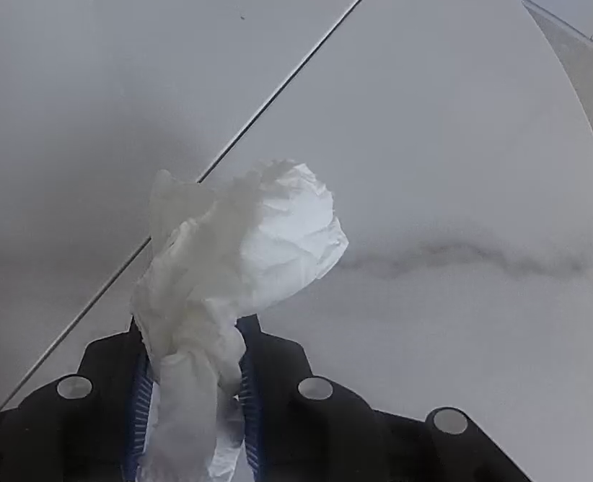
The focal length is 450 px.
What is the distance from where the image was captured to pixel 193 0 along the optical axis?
20.8 centimetres

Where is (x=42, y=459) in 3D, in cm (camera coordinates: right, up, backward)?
(-3.6, -3.5, -5.4)

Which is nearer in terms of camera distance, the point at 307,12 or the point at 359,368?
the point at 359,368

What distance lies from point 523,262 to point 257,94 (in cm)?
13.3

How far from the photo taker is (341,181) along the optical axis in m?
0.170

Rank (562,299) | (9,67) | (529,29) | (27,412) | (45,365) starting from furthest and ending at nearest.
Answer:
(529,29), (9,67), (562,299), (45,365), (27,412)

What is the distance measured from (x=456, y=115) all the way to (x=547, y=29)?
1712 mm

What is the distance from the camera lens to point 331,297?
0.498ft

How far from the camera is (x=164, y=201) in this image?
0.121 meters

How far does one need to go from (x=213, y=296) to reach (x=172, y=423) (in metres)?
0.030

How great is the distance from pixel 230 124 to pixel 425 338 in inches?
4.42

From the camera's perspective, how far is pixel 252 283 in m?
0.103

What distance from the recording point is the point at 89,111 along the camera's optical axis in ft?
0.569

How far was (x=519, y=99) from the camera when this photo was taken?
0.657ft

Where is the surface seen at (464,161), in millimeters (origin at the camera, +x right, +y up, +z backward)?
(74, 32, -181)

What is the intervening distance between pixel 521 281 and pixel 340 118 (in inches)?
3.97

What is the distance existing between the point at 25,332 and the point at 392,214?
14.1 centimetres

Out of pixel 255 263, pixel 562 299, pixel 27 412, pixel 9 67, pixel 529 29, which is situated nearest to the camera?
pixel 27 412

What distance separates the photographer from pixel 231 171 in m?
0.167

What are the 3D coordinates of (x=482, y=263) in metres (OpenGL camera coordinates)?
(0.073, -0.010, -0.163)

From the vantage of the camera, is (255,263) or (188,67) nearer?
(255,263)

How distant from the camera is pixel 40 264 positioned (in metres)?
0.144

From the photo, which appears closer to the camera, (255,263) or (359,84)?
(255,263)
